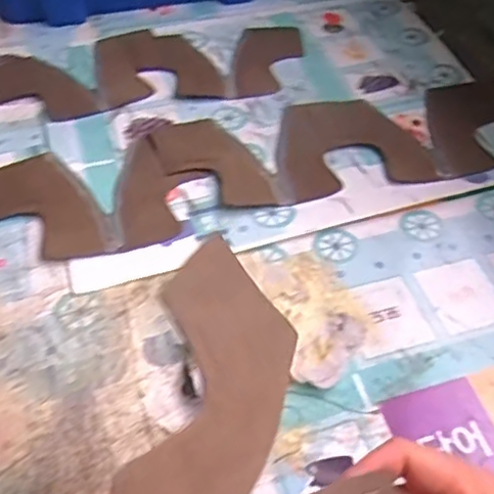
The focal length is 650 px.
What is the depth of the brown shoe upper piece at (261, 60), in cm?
76.2
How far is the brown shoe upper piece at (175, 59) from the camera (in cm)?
75.5
